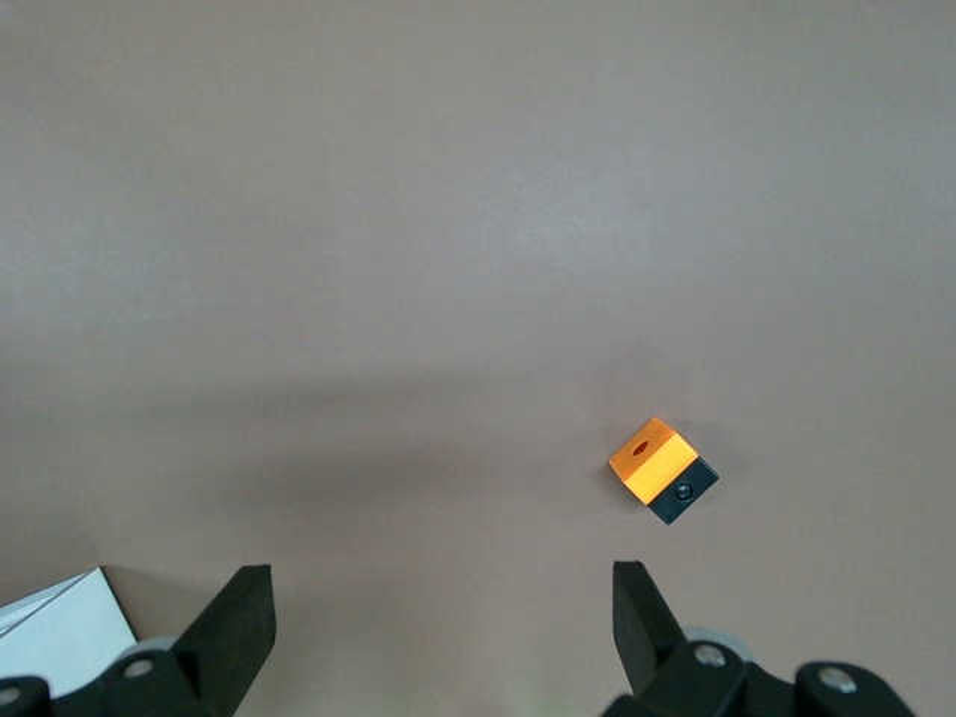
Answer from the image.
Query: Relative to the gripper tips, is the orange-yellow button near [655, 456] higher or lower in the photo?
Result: The orange-yellow button near [655, 456] is higher in the photo.
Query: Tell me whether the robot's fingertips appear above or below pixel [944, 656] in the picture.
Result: The robot's fingertips appear above pixel [944, 656] in the picture.
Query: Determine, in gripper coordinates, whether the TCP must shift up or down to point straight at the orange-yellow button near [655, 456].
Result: It's down.
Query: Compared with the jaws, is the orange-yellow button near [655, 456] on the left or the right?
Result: Right!
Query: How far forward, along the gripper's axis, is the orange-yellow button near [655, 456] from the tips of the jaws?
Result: Something like 38.7 centimeters.
